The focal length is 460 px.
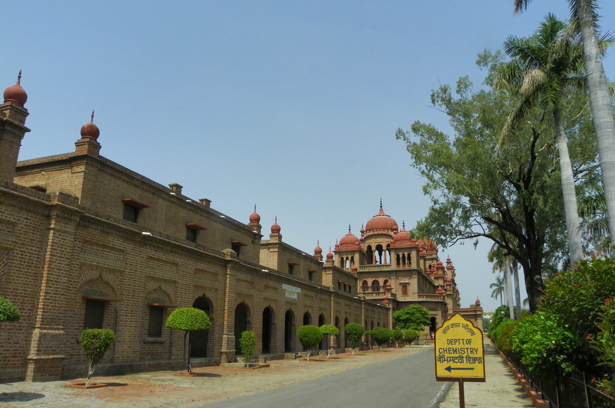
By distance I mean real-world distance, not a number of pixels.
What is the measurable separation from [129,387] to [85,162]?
10.3 m

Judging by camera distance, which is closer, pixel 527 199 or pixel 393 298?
pixel 527 199

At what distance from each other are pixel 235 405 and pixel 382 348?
42143 mm

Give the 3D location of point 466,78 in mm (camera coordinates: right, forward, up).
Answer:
(9372, 26891, 7376)

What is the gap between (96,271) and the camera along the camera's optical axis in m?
16.4

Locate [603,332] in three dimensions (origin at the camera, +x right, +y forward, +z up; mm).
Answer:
(4035, 6238, -1756)

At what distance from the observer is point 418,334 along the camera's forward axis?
59.8 meters

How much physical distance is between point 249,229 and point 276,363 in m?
10.4

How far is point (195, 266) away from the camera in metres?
22.1

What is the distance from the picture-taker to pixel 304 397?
511 inches

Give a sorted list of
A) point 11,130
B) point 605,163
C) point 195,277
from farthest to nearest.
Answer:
point 195,277, point 11,130, point 605,163

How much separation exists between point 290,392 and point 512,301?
1590 inches

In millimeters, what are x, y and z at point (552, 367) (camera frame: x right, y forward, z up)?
(4598, 8594, -3080)

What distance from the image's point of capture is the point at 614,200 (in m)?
11.9

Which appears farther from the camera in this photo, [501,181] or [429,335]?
[429,335]

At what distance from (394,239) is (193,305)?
49.8 m

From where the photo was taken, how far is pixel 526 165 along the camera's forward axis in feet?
78.7

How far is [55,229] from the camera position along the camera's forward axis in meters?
14.6

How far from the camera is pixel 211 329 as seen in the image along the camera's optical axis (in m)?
23.2

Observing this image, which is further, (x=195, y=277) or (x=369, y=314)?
(x=369, y=314)

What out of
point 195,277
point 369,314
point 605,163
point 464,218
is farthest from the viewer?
point 369,314

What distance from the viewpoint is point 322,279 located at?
4684 centimetres

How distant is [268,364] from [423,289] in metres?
54.2
